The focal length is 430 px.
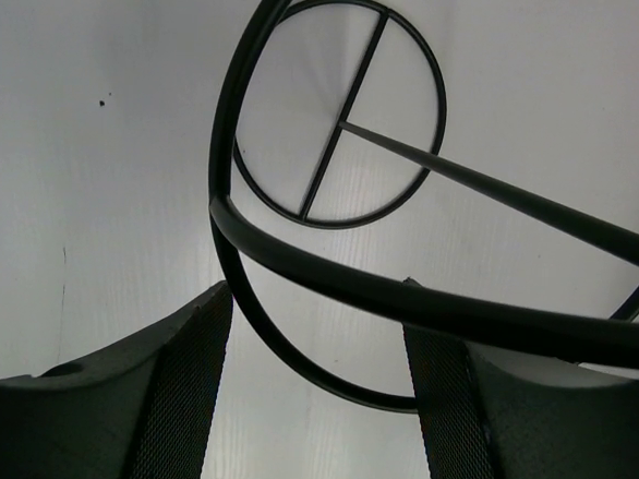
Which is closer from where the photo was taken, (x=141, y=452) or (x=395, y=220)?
(x=141, y=452)

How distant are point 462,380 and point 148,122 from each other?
0.752 ft

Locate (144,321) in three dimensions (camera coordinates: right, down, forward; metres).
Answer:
(-0.118, 0.055, 0.286)

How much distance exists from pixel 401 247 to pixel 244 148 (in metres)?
0.13

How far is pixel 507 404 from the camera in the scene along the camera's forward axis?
0.217ft

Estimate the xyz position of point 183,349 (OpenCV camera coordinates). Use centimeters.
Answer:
(-3.1, 2.5, 9.8)

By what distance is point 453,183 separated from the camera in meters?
0.31

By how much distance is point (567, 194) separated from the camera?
1.095 feet

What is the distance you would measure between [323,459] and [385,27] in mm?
336

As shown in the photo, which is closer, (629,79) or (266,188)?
(266,188)

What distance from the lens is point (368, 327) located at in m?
0.33

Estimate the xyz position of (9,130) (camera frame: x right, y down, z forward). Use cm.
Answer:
(-17.2, -6.0, 23.3)

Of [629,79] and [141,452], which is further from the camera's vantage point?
[629,79]

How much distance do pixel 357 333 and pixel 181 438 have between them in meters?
0.24

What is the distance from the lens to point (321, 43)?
10.10 inches

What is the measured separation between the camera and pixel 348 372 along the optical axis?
0.34m

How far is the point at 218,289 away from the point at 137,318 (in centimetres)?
17.8

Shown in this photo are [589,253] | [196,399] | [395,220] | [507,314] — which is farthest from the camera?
[589,253]

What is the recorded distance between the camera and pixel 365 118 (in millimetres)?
278

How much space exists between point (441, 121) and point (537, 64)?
80 millimetres

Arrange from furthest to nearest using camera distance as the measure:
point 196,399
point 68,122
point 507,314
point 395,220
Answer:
point 395,220
point 68,122
point 196,399
point 507,314

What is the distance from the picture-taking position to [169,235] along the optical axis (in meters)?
0.27

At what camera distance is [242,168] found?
0.878ft
